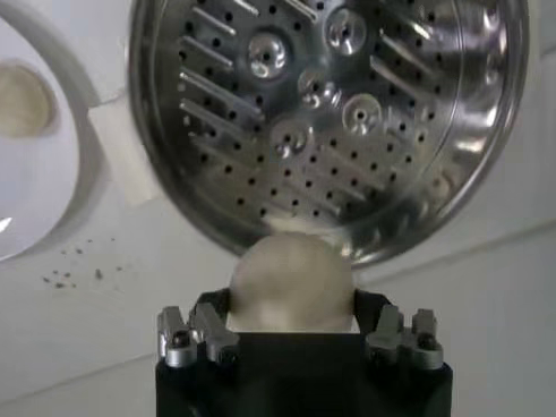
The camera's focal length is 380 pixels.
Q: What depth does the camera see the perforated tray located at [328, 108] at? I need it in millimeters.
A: 351 millimeters
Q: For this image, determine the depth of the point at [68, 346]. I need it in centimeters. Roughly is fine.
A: 54 centimeters
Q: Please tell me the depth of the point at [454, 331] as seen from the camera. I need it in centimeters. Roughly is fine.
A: 46 centimeters
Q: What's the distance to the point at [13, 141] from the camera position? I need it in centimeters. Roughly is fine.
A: 44 centimeters
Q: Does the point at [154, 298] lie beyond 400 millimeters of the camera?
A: yes
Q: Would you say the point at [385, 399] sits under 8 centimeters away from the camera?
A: no
